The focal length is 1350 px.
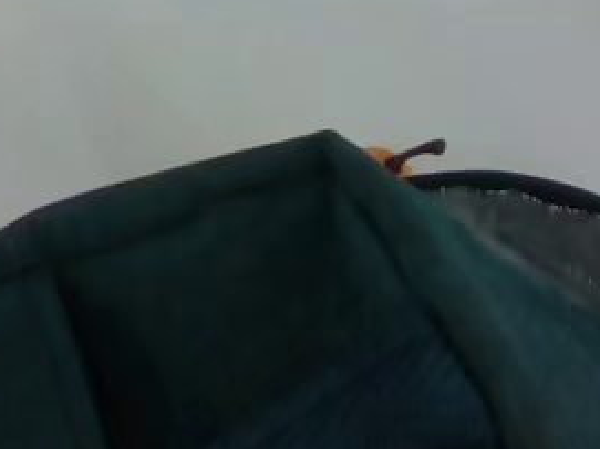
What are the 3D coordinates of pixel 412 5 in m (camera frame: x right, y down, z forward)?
(0.054, -0.105, 0.648)

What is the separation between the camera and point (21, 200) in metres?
0.44

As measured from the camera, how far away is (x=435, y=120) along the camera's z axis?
61.1 centimetres

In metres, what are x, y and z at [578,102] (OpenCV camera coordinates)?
(0.140, -0.062, 0.698)

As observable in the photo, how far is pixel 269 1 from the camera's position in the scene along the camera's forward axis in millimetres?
580

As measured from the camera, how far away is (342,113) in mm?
572

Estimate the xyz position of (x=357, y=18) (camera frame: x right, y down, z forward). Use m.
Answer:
(0.026, -0.094, 0.615)

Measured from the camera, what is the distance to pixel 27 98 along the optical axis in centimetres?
46.4

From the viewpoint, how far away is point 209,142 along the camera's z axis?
0.51m

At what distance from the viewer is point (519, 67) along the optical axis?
680mm

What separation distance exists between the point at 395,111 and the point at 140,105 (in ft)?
0.46

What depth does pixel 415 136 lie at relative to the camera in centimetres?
59.6

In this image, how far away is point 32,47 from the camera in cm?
47.7
